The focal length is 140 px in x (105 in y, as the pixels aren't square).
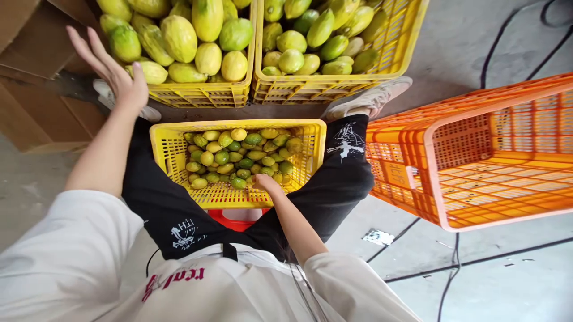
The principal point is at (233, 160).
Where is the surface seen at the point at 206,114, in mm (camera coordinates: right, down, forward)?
(-124, -279, 629)

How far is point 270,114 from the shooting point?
0.608m

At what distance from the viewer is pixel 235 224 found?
49.0cm

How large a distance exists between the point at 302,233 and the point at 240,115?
0.589 m

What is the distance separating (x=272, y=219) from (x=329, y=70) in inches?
21.28

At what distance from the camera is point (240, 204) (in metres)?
0.459

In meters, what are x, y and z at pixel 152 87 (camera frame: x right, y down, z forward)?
(-0.215, -0.257, 0.366)

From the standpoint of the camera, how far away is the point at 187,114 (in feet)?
2.065

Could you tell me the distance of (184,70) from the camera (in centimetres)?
33.4

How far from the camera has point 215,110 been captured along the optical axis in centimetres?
61.5

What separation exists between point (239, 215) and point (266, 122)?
65.2cm

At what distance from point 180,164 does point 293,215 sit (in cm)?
45.4

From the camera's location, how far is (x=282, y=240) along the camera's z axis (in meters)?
0.344

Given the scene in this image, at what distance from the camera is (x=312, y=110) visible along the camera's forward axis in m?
0.596

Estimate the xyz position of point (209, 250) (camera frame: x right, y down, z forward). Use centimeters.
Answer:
(-5.6, 26.4, 31.2)

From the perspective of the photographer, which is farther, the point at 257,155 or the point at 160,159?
the point at 257,155

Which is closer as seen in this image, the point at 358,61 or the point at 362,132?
the point at 358,61

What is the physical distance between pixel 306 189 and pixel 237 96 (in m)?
0.426

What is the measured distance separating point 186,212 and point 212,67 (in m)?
0.481

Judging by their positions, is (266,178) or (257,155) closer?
(266,178)

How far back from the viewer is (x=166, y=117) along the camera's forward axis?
0.638 meters
